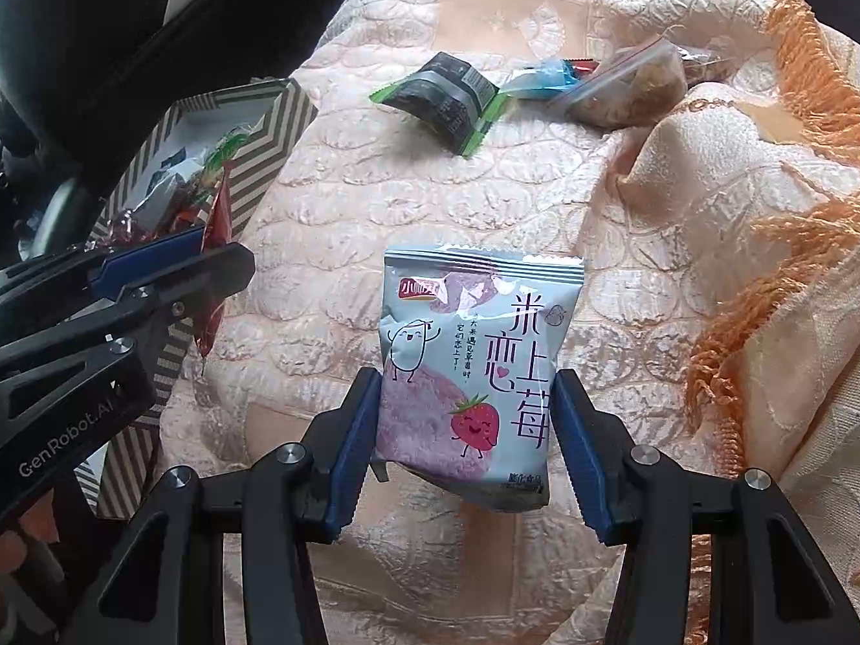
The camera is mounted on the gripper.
For a 10 cm opening, is the pale strawberry packet at (472, 324) narrow enough? (Y/N) Y
Figure out whether the quilted peach blanket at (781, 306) or the green-edged dark packet at (450, 96) is nearer the camera. Tell me briefly. the quilted peach blanket
What depth does the camera see the pale strawberry packet at (472, 324) at? Tell me briefly. Approximately 11.6 cm.
